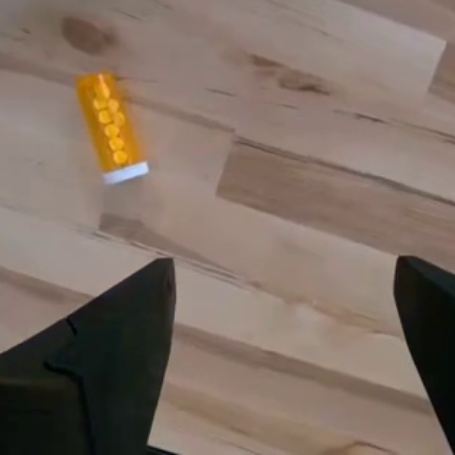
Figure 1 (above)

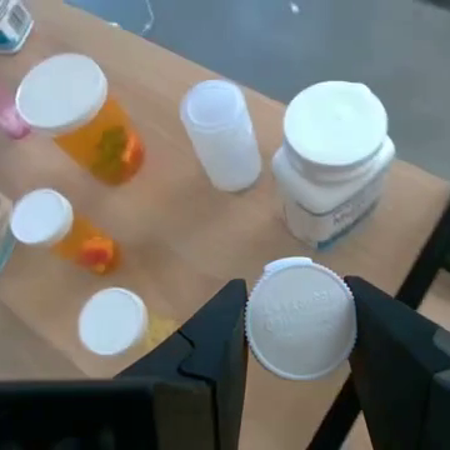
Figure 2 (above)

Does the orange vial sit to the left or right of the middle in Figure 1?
Left

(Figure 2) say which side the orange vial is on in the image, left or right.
Left

